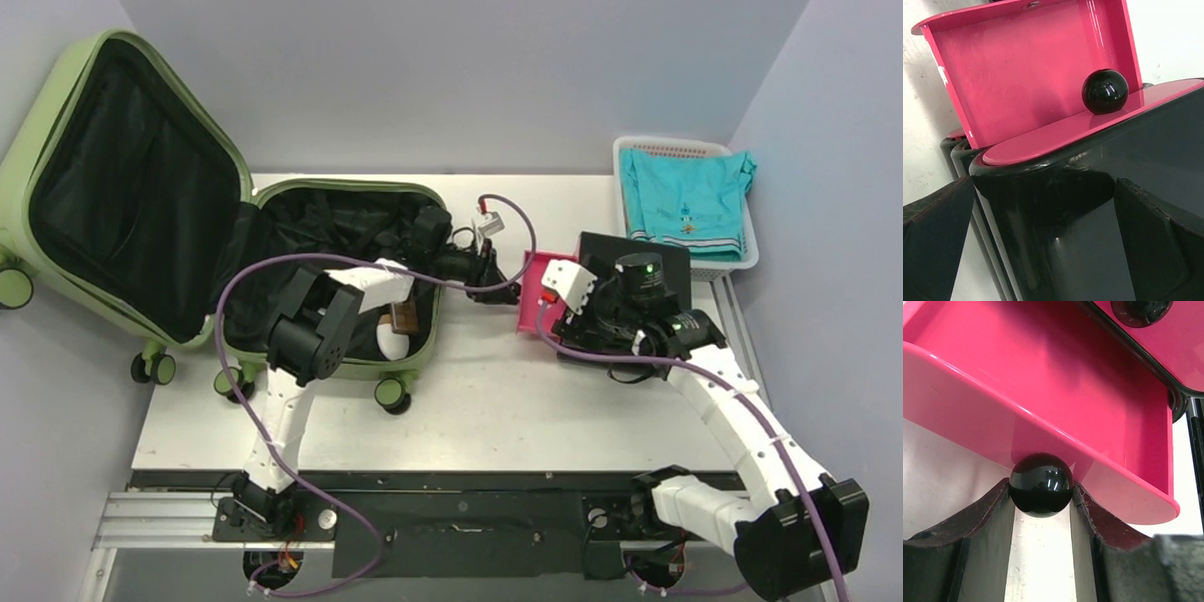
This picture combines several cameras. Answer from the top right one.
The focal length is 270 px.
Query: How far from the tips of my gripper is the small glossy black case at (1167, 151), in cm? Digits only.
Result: 8.1
